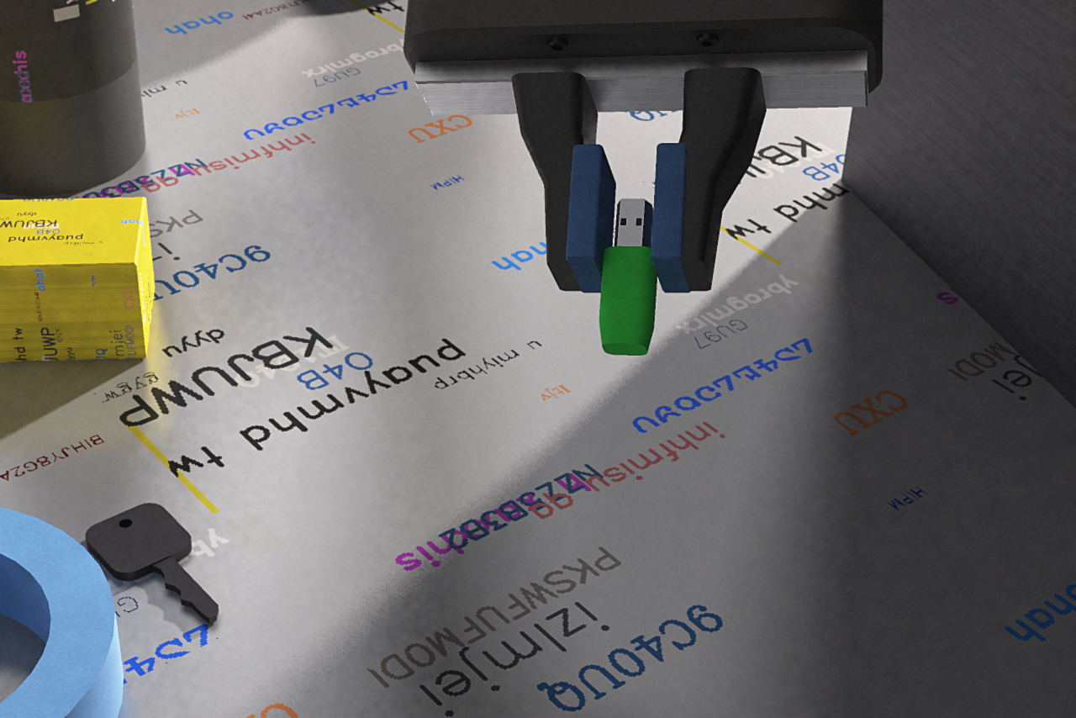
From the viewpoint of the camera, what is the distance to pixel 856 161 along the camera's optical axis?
2.351ft

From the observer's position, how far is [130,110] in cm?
70.8

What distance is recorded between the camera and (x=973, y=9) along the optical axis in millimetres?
624

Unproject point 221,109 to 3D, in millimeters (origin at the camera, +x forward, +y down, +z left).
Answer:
(761, -103, 131)

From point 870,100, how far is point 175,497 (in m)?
0.309

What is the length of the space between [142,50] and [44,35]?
0.141 metres

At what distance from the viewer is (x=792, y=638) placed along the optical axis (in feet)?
1.696

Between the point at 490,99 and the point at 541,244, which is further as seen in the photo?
the point at 541,244

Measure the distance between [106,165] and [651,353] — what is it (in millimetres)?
230

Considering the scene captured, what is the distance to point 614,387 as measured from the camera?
2.007 feet

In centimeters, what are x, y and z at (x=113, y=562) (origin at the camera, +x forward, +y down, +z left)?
(52.7, 5.8, 12.2)

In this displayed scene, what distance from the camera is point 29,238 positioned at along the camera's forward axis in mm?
603

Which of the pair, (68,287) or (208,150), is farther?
(208,150)

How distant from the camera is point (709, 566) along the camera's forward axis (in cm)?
54.1

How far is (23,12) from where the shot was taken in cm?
65.5

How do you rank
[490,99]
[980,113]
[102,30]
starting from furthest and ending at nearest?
1. [102,30]
2. [980,113]
3. [490,99]

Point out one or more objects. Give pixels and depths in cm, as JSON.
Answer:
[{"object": "key", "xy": [150, 552], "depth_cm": 53.1}]

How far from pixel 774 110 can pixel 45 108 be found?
300 millimetres
